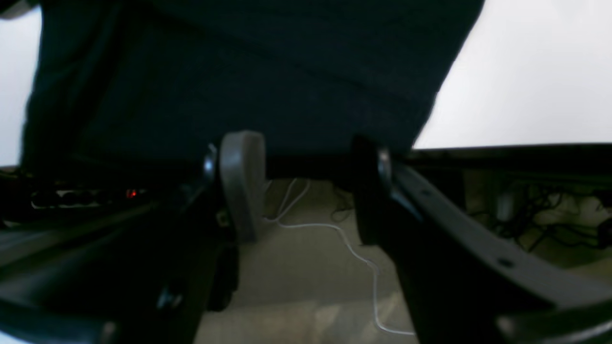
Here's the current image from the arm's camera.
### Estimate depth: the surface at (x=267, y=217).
From the viewpoint of this photo, the surface at (x=267, y=217) is 88.5 centimeters away.

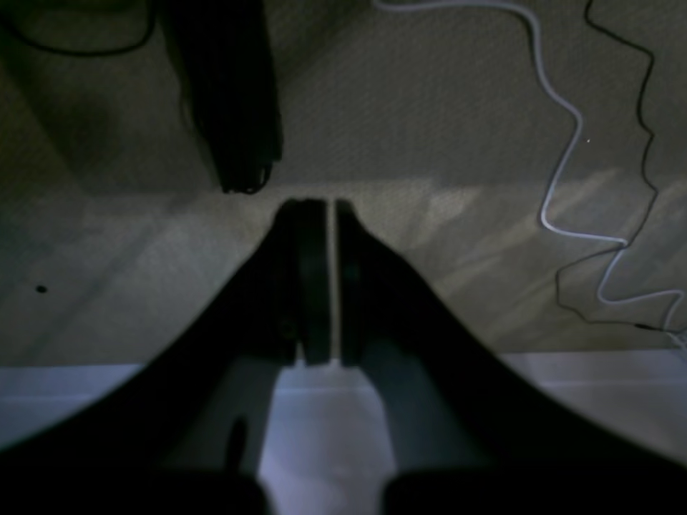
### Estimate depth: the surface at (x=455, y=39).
From the viewpoint of this photo, the surface at (x=455, y=39) is 54.6 centimeters away.

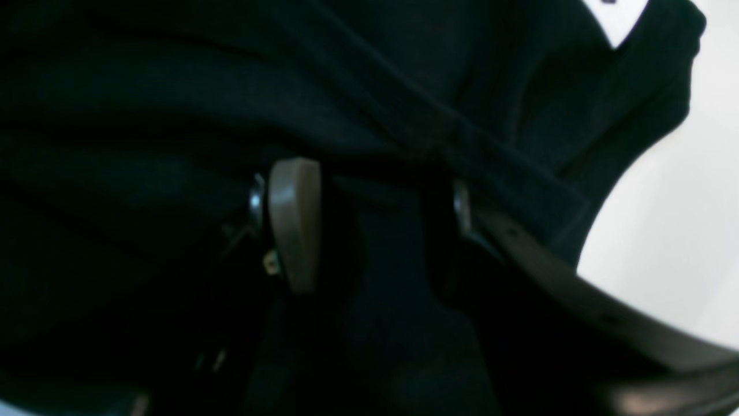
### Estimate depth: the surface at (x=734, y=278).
From the viewpoint of this photo, the surface at (x=734, y=278) is 16.8 centimeters away.

